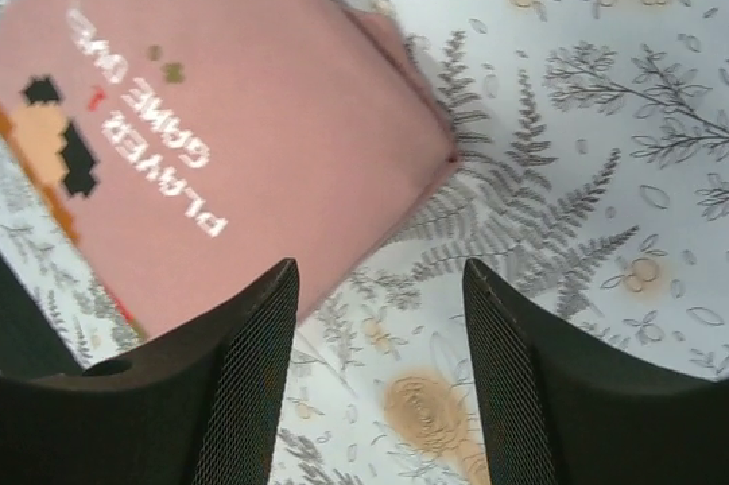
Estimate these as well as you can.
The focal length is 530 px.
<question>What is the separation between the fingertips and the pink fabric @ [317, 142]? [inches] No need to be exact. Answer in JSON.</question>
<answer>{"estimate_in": 3}</answer>
